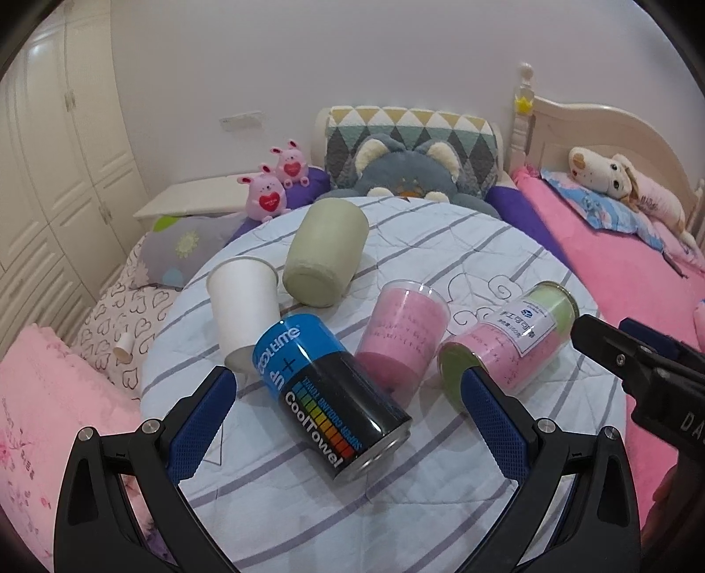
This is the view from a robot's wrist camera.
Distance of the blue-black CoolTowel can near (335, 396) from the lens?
14.7 cm

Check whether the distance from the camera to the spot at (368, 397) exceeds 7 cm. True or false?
True

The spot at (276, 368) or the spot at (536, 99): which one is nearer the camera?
The spot at (276, 368)

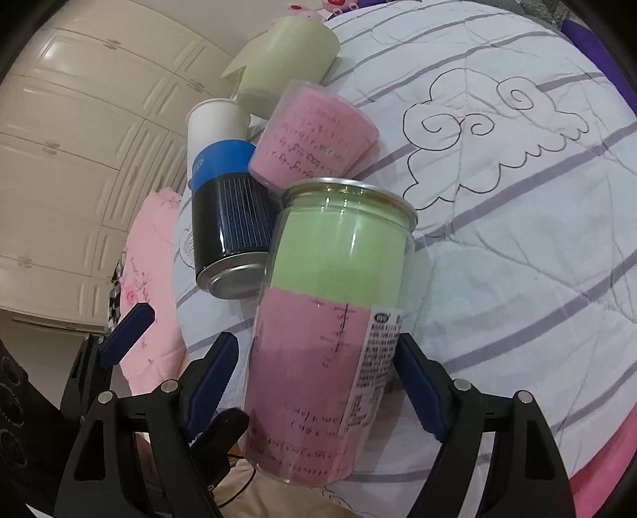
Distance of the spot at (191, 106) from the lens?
131.7 cm

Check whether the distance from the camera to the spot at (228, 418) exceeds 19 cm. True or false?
False

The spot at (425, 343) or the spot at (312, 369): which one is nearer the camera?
The spot at (312, 369)

